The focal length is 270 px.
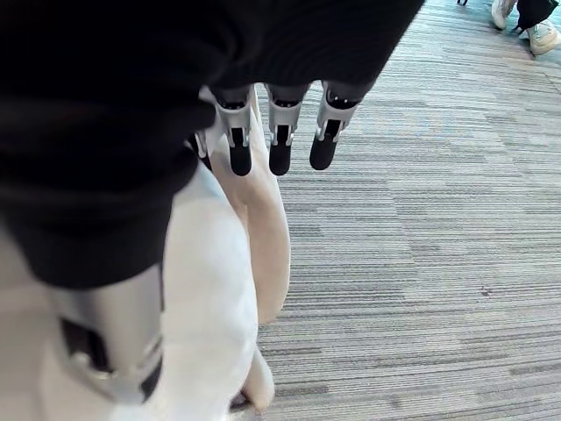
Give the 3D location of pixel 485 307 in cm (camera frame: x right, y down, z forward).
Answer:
(50.7, 19.5, 66.2)

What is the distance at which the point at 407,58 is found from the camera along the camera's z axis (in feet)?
3.439

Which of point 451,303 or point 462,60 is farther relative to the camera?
point 462,60

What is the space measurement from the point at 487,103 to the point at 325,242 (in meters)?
0.879

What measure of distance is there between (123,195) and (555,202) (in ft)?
3.972

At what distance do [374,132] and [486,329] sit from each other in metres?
0.608

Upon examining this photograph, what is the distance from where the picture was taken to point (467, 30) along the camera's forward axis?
1218mm

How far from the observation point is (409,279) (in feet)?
2.180

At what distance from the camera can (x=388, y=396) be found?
54.1cm

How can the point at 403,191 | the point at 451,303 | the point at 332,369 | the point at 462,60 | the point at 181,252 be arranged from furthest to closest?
the point at 462,60
the point at 403,191
the point at 451,303
the point at 332,369
the point at 181,252

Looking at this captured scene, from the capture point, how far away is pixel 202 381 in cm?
11.9

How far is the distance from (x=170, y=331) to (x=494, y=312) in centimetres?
81.0

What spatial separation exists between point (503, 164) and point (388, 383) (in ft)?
2.615

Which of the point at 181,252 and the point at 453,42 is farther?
the point at 453,42

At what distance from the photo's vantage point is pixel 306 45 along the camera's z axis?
6.3 centimetres

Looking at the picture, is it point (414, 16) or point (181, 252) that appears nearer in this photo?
point (414, 16)

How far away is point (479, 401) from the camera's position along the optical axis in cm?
56.3

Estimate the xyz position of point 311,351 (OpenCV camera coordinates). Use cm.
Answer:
(7.5, 25.3, 55.6)

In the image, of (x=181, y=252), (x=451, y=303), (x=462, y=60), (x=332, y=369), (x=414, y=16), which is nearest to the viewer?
(x=414, y=16)

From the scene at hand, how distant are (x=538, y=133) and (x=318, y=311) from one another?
42.04 inches

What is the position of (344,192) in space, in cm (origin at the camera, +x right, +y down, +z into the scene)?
(19.3, -9.2, 74.9)

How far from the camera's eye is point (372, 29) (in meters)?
0.063

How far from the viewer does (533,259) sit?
2.447ft
